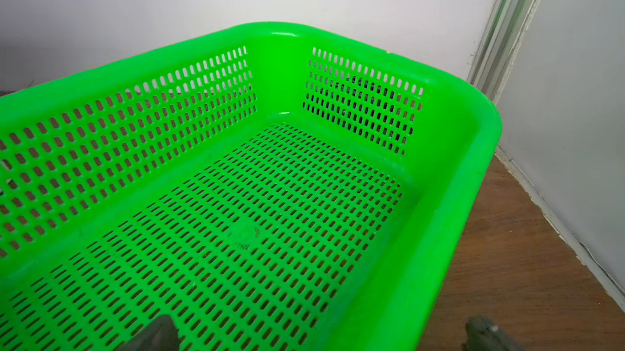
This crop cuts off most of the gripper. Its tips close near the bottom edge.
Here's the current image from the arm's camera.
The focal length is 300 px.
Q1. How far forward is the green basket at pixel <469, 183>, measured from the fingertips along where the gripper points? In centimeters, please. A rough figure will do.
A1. Estimated 9 centimeters.

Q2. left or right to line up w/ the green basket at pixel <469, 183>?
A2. Right.

